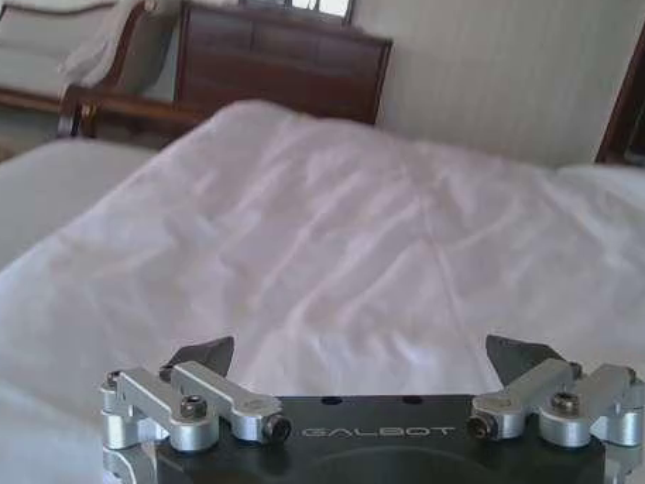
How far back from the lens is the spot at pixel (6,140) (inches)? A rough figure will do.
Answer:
Looks like 112 in.
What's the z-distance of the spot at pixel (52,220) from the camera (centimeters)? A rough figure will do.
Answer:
Roughly 107 cm from the viewpoint.
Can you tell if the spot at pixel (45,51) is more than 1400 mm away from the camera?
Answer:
yes
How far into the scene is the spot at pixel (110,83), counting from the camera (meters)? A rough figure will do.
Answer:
It's 2.81 m away.
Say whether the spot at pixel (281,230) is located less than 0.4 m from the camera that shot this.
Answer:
no
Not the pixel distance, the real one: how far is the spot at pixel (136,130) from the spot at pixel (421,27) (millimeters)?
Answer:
It's about 1830 mm.
